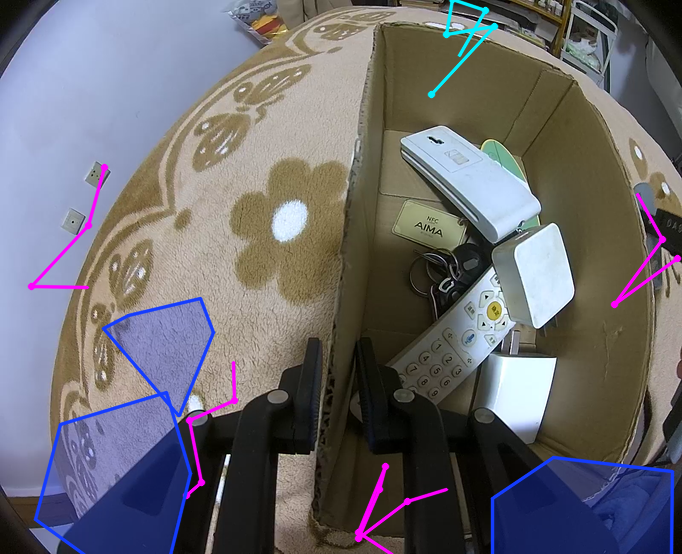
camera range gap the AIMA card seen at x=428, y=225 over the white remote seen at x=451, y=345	3.8 cm.
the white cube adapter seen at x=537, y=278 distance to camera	11.3 cm.
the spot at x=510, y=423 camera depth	11.9 cm.
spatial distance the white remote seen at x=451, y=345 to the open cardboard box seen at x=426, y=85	17.6 cm.
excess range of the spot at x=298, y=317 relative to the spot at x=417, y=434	11.9 cm.
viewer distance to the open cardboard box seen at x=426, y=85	14.3 cm.
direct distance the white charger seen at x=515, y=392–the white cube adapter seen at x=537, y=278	7.0 cm.
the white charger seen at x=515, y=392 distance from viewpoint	12.2 cm.
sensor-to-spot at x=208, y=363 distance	18.2 cm.
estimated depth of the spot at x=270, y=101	25.0 cm.
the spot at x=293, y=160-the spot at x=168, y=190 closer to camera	The spot at x=293, y=160.
